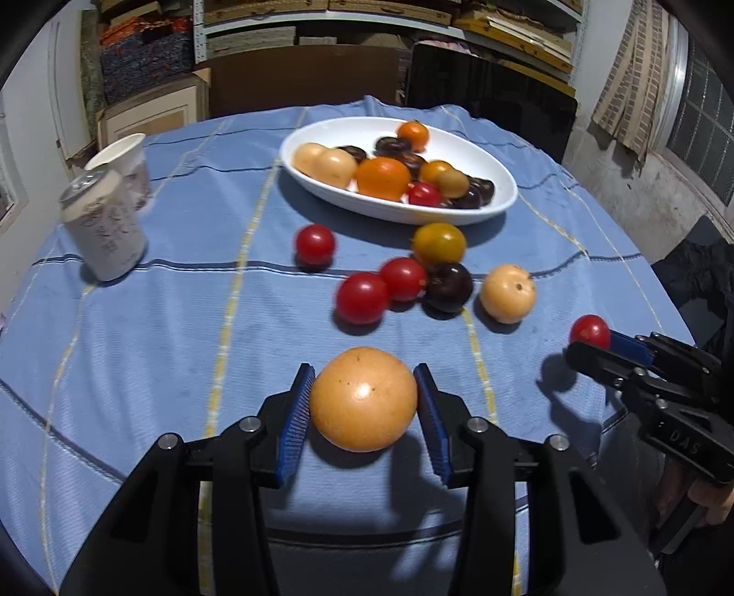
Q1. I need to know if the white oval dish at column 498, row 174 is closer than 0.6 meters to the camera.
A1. yep

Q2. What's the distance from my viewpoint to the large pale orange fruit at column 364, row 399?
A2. approx. 0.094 meters

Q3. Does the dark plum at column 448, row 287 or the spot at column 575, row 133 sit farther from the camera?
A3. the spot at column 575, row 133

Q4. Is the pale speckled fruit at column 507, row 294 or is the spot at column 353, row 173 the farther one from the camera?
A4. the spot at column 353, row 173

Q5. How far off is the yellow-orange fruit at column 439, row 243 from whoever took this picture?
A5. approx. 0.181 meters

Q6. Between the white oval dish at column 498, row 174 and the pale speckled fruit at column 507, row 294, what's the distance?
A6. approx. 0.201 meters

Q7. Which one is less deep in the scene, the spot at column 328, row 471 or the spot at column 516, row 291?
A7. the spot at column 328, row 471

